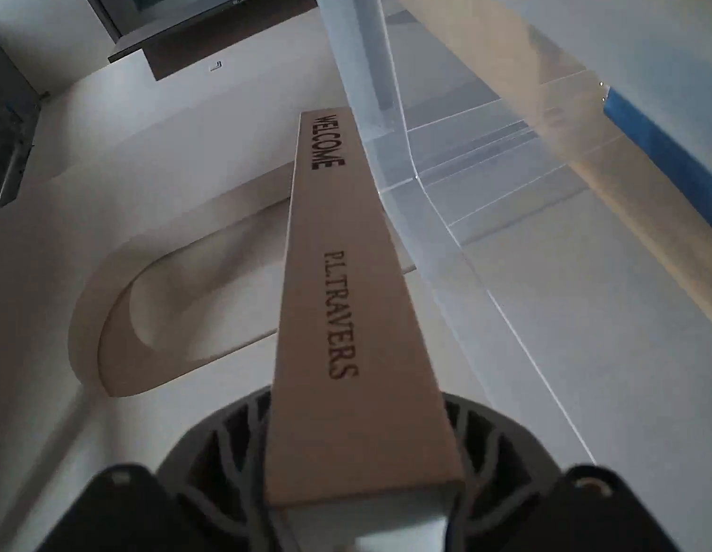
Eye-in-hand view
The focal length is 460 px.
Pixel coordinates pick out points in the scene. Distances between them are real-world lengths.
**How far apart, point to point, are pixel (344, 11) and pixel (140, 161)?**
Roughly 7.6 feet.

**Which one's further back, pixel (140, 161) or pixel (22, 525)?**
Pixel (140, 161).

**Need depth of pixel (70, 260) from the camera.**
Roughly 6.6 feet.

**What is the range offset of pixel (12, 1) behind pixel (54, 309)?**
Roughly 3.9 feet.

**What's the straight distance from pixel (54, 309) over to pixel (12, 1)?**
Roughly 9.7 feet.

**Let me know the depth of pixel (52, 95).**
Roughly 12.3 feet.

**What's the as-the-crow-flies distance from pixel (52, 95) to pixel (22, 525)?**
Roughly 12.3 feet.

